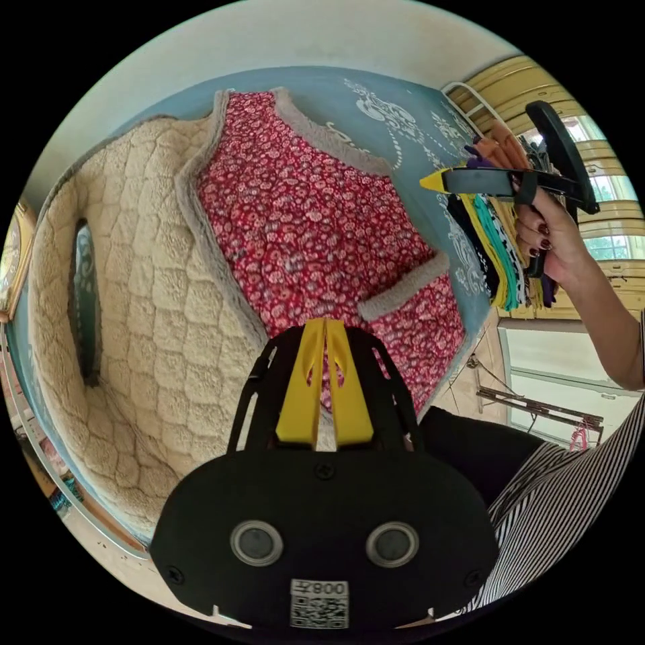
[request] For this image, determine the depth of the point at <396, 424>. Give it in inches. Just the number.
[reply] 2.5
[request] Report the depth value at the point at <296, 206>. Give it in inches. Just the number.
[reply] 8.1
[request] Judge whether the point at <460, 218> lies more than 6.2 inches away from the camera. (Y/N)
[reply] Y.
